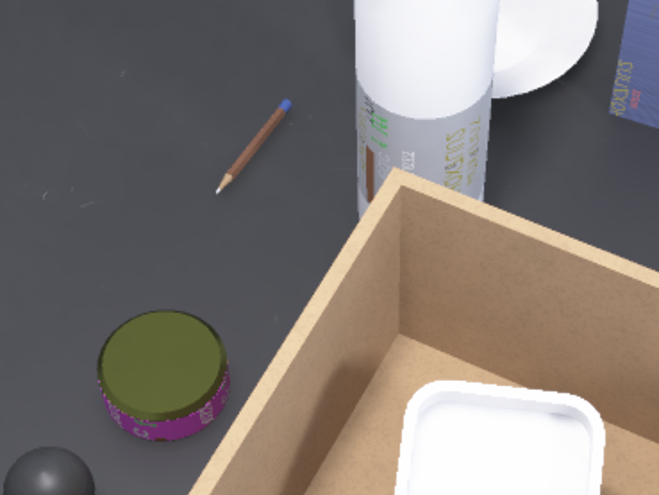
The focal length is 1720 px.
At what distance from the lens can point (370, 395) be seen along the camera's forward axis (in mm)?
1139

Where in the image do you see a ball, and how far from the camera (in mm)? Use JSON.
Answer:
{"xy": [49, 492], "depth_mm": 1048}

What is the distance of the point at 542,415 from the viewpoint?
1.000 metres

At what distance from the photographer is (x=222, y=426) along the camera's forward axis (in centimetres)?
113.2

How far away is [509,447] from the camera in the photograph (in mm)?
995

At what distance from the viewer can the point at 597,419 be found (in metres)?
0.973

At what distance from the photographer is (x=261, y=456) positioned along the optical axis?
3.207 feet

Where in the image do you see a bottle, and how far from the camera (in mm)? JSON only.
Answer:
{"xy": [425, 43], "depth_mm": 1021}

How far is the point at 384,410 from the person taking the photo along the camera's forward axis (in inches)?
44.59
